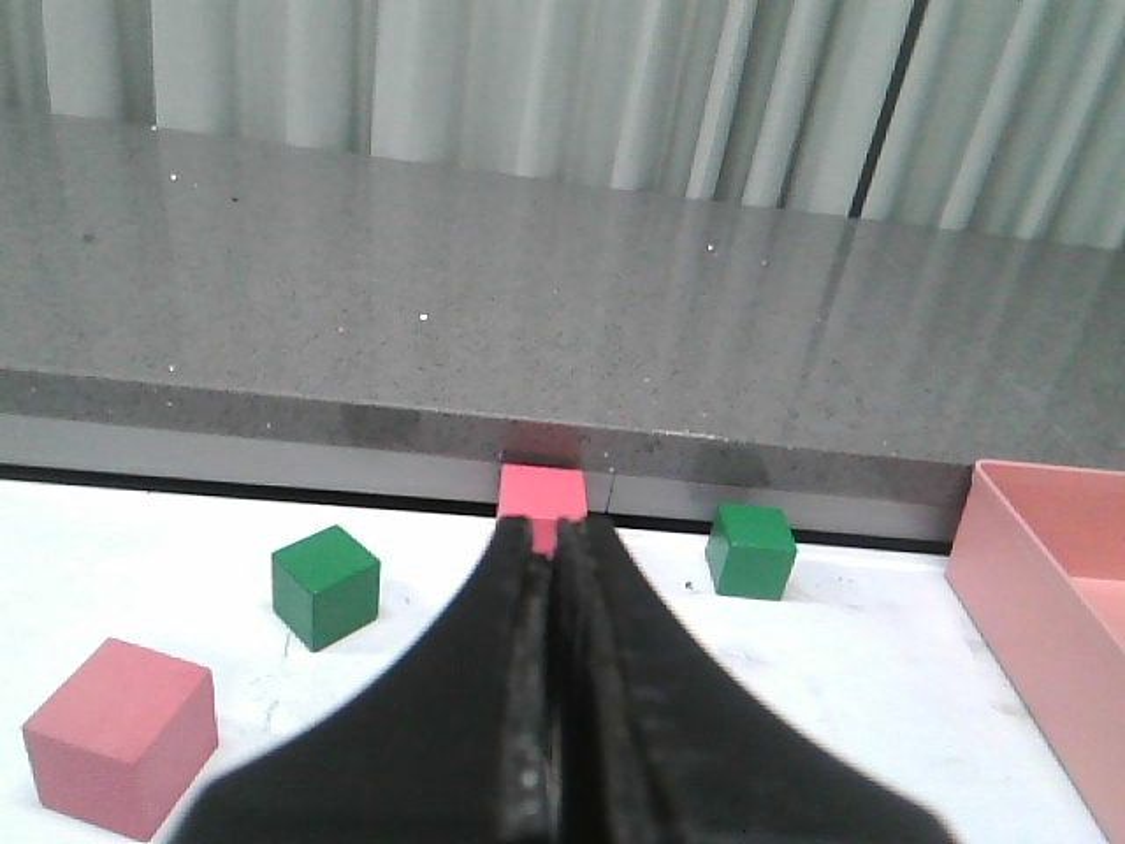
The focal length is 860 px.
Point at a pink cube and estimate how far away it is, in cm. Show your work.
Location: (118, 742)
Endpoints: (59, 689), (189, 782)
Size in the image = sqrt((189 - 59)^2 + (782 - 689)^2) = 160 px
Actual size ≈ 7.9 cm
Depth = focal length * actual size / size in the image = 860 * 7.9 / 160 = 42.5 cm
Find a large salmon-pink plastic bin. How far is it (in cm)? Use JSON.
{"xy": [1037, 563], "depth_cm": 55.8}
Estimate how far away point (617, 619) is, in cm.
9.1
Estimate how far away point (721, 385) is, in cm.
70.7
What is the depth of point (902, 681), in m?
0.576
